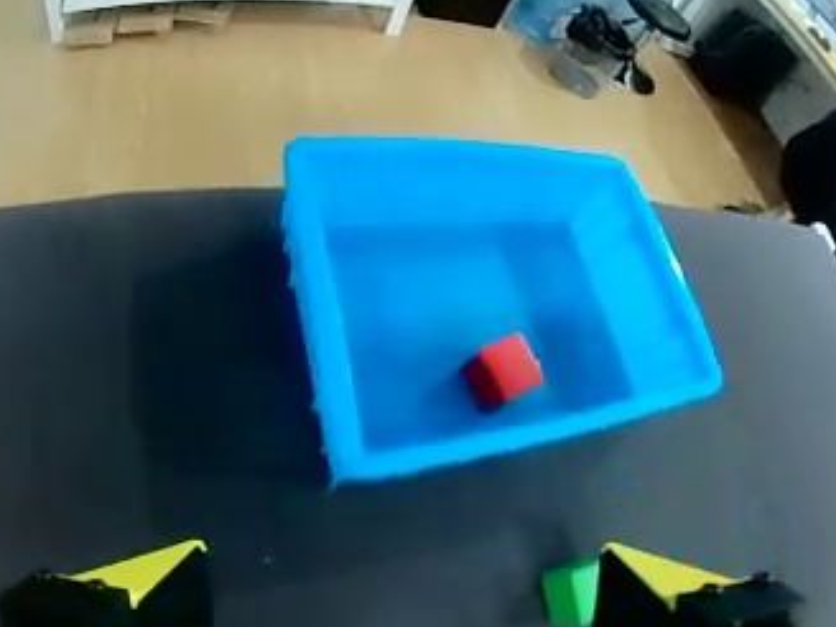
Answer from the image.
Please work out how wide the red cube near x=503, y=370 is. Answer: Looks like 0.039 m.
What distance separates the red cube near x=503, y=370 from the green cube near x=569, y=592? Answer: I'd say 0.123 m.
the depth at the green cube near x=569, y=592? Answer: 0.250 m.
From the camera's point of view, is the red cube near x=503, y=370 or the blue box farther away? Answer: The red cube lies farther out.
